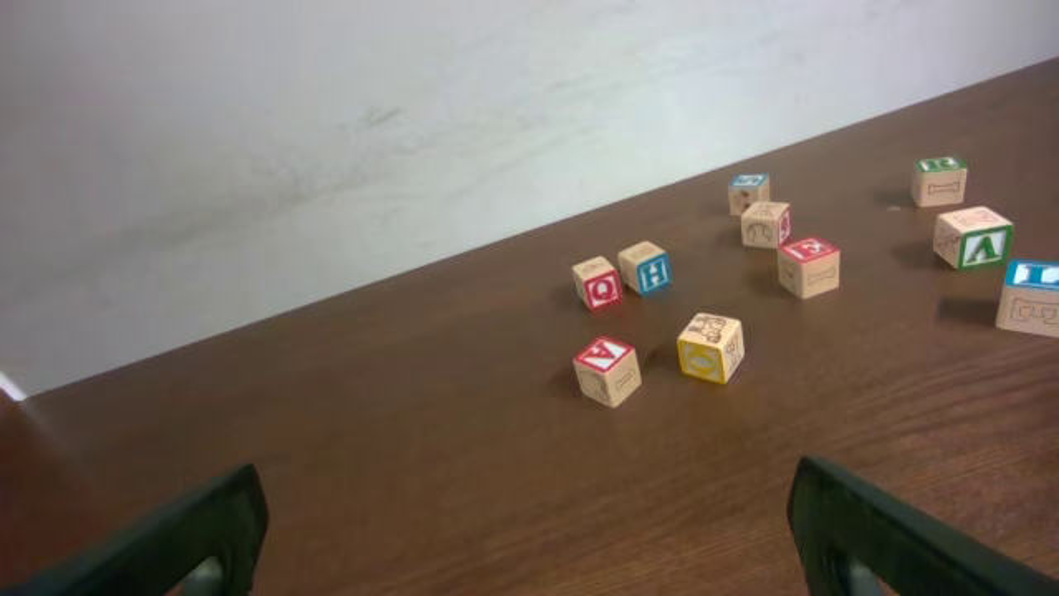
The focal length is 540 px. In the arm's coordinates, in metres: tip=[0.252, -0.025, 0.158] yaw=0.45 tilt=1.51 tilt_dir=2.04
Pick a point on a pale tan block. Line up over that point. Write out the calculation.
Pale tan block: pixel (604, 363)
Spot straight below the gripper: below the picture
Gap right in the picture ≈ 0.011 m
Gap up in the picture ≈ 0.210 m
Picture right, in the arm's axes = (cos(yaw), sin(yaw)) = (cos(0.45), sin(0.45)) = (0.900, 0.435)
Picture up, in the arm's axes = (-sin(yaw), cos(yaw)) = (-0.435, 0.900)
Move = gap right · picture right + gap up · picture up = 0.011 · (0.900, 0.435) + 0.210 · (-0.435, 0.900) = (-0.081, 0.194) m
Target = tip + move = (0.252, -0.025) + (-0.081, 0.194) = (0.171, 0.169) m
Length of the move = √((-0.081)² + 0.194²) = 0.210 m
Lined up before the move (within 0.02 m)? 0.210 ≥ 0.02, so no
